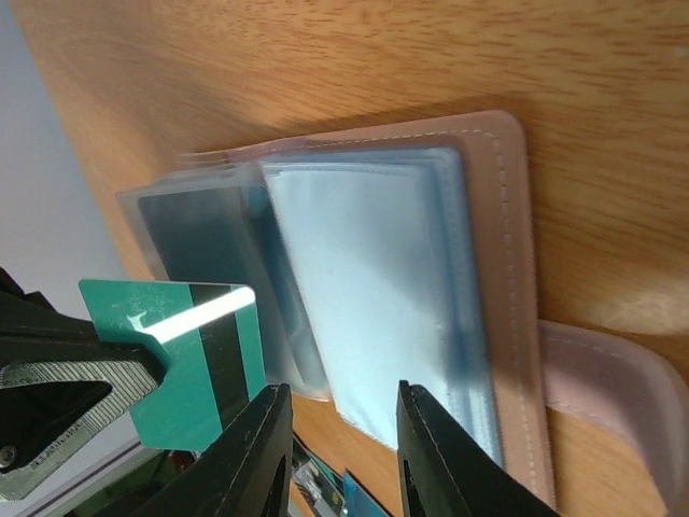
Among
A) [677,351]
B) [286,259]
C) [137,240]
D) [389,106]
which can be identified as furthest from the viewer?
[137,240]

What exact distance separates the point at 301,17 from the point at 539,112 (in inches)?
2.38

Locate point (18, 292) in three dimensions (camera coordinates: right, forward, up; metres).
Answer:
(-0.145, 0.188, -0.017)

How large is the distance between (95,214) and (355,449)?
500mm

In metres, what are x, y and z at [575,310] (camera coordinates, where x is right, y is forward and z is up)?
(0.043, 0.077, -0.010)

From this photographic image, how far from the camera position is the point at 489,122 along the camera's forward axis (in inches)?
2.83

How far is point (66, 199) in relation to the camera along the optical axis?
1.683 ft

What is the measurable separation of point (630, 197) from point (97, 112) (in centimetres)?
31.4

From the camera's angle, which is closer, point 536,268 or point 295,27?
point 536,268

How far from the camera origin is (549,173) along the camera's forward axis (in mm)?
69

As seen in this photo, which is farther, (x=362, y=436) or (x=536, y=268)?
(x=362, y=436)

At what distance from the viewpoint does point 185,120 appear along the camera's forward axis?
174 mm

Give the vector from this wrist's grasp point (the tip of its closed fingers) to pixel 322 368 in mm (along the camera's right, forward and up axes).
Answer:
(-8, 62, -8)

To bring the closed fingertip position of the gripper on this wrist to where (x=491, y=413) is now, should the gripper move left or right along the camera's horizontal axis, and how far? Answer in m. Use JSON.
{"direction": "right", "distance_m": 0.034}

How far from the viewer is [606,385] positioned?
0.251 feet

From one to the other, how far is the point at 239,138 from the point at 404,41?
8.2 cm

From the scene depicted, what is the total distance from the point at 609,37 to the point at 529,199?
0.027 metres

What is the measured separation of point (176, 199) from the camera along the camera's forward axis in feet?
0.471

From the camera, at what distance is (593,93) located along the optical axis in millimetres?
60

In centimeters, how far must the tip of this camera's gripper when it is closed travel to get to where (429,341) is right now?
2.4

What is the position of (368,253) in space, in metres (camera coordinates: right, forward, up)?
(0.007, 0.102, 0.000)

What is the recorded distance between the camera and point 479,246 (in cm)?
8.2

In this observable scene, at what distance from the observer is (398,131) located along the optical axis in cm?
8.9

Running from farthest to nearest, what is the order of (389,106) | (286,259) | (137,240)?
1. (137,240)
2. (286,259)
3. (389,106)

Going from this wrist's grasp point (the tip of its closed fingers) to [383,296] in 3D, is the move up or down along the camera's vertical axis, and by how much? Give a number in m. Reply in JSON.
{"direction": "up", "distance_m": 0.024}

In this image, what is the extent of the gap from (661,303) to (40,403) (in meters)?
0.192

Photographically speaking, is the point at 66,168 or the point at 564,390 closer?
the point at 564,390
